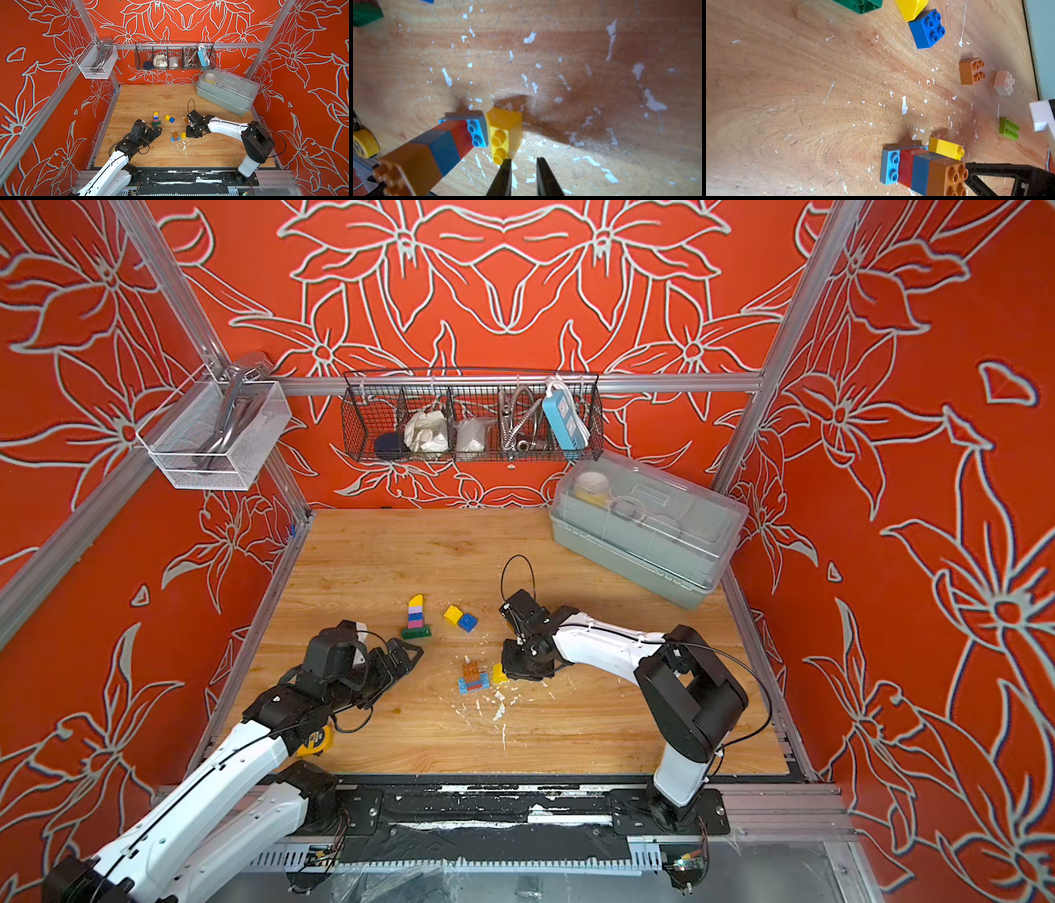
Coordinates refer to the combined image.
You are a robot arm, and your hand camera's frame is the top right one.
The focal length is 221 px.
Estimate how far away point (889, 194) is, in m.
0.239
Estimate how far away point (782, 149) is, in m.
0.166
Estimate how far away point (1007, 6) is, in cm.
43.1
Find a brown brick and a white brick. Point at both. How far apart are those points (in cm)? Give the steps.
Brown brick: pixel (971, 70), depth ≈ 31.2 cm
White brick: pixel (1004, 82), depth ≈ 39.0 cm
Difference across the image ≈ 8.9 cm
Depth difference = 39.0 - 31.2 = 7.8 cm
Total distance = sqrt(difference across the image^2 + depth difference^2) = sqrt(8.9^2 + 7.8^2) = 11.8 cm
